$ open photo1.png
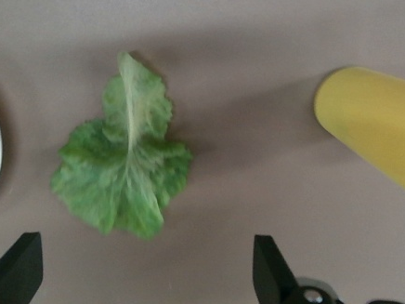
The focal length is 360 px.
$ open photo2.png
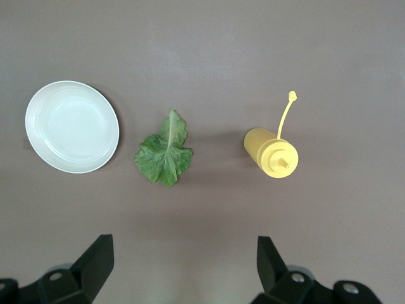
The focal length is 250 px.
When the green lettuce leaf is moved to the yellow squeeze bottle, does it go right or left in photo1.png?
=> right
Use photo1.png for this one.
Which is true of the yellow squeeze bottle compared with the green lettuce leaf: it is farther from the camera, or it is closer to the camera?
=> closer
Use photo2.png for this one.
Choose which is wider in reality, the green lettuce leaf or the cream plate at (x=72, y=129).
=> cream plate
